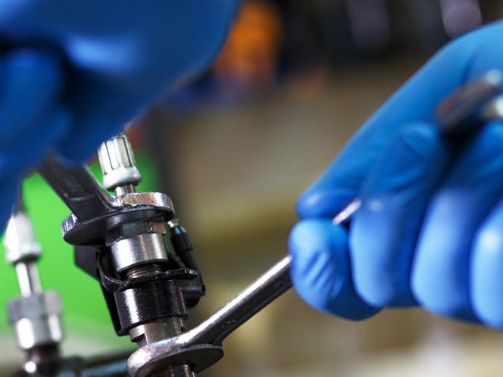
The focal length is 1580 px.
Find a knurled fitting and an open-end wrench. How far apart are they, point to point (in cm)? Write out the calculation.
Knurled fitting: at (118, 163), depth ≈ 51.2 cm
Open-end wrench: at (279, 275), depth ≈ 49.1 cm
Gap in the image plane ≈ 6.2 cm
Depth gap = 51.2 − 49.1 = 2.1 cm
Total distance = √(gap in the image plane² + depth gap²) = √(6.2² + 2.1²) = 6.5 cm
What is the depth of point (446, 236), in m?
0.462
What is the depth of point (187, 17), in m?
0.403
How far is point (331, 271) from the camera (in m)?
0.493
